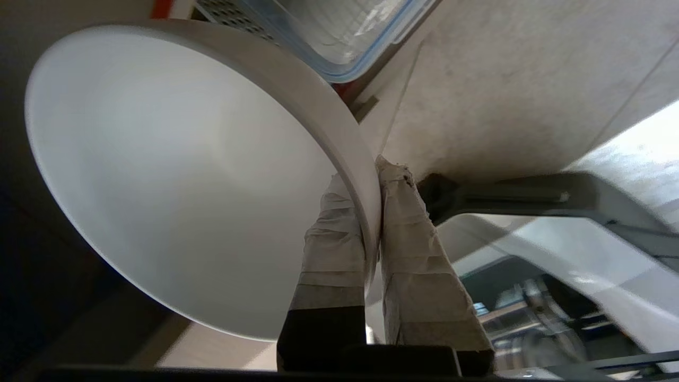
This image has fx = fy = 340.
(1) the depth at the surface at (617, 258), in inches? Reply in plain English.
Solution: From where the picture was taken, the surface at (617, 258) is about 15.6in away.
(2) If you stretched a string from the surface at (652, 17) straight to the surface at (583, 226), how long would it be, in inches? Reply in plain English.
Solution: The actual distance between the surface at (652, 17) and the surface at (583, 226) is close to 12.4in.
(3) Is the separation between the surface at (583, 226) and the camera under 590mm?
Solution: Yep
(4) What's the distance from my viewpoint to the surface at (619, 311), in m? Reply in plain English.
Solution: Seen from the camera, the surface at (619, 311) lies at a depth of 0.409m.
